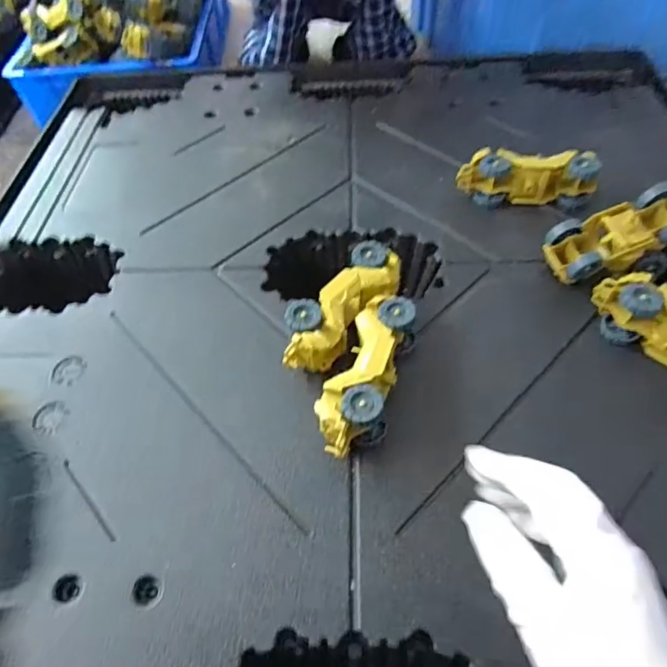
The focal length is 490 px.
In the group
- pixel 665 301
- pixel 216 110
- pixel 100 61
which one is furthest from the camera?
pixel 100 61

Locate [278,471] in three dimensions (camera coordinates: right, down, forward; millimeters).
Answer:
(-53, 133, 475)

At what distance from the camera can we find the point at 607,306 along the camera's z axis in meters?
0.550

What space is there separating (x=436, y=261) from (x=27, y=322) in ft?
1.680

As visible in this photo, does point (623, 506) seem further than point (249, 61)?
No

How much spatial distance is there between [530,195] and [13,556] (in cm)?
66.5

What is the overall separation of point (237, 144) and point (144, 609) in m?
0.655

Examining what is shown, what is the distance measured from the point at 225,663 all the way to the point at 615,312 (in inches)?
20.05

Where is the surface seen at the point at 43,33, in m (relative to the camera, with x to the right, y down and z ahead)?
(-0.567, -0.588, 0.964)

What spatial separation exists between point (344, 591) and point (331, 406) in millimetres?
155

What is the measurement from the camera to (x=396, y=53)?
3.377 feet

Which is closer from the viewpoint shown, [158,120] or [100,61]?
[158,120]

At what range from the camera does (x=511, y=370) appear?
53.0 cm

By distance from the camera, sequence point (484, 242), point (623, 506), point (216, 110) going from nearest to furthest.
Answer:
point (623, 506) → point (484, 242) → point (216, 110)

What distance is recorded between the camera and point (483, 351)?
1.788 ft

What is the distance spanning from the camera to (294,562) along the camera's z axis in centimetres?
42.8

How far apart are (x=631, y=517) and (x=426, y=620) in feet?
0.686

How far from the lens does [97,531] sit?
1.485 feet

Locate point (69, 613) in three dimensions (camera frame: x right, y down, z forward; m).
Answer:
(-0.224, 0.238, 0.418)

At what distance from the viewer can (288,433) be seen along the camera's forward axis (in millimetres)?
500

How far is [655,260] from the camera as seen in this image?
582mm

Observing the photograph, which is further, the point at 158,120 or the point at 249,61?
the point at 249,61

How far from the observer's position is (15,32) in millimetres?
1094
